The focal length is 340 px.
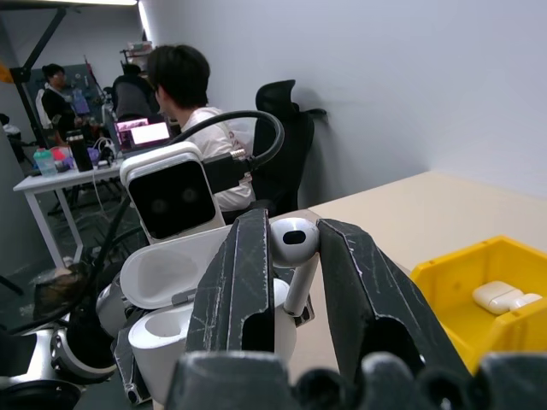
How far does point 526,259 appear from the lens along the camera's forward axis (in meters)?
0.410

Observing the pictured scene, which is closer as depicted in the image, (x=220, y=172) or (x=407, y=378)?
(x=407, y=378)

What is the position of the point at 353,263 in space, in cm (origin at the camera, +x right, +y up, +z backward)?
(1.8, -1.2, -7.0)

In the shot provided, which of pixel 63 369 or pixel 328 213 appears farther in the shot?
pixel 328 213

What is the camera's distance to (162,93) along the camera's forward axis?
114.3cm

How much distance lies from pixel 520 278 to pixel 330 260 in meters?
0.450

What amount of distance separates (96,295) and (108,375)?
8.6cm

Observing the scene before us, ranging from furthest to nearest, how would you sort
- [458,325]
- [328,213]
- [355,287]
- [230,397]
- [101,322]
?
1. [328,213]
2. [458,325]
3. [101,322]
4. [355,287]
5. [230,397]

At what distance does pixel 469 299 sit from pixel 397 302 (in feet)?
1.411

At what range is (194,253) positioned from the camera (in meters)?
0.162

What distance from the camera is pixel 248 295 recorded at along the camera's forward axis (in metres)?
0.061

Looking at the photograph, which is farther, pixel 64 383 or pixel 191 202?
pixel 64 383

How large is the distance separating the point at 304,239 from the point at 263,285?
0.121 ft

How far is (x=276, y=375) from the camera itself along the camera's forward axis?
0.046 m

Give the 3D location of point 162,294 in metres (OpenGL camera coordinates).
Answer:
(-0.047, -0.040, -0.150)

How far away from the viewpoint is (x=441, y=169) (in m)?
0.896

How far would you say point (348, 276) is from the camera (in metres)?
0.070

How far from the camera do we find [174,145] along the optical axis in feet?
0.605

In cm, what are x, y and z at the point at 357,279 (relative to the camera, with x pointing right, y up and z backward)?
(1.8, -1.5, -6.6)

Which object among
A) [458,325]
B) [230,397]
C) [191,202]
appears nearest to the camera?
[230,397]

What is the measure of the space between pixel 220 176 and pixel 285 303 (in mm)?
99

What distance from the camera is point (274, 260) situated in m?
0.097
